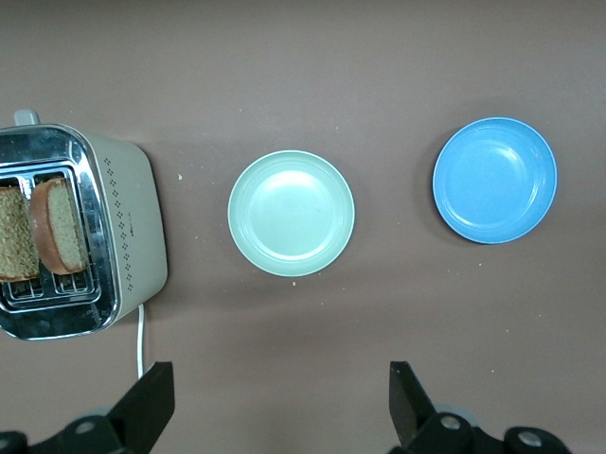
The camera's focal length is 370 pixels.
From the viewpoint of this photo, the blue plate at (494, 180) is 58.2 cm away.
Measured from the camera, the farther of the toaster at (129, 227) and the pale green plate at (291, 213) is the pale green plate.
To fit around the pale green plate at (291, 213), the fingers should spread 19.9 cm.
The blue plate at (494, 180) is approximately 19.6 cm in width.
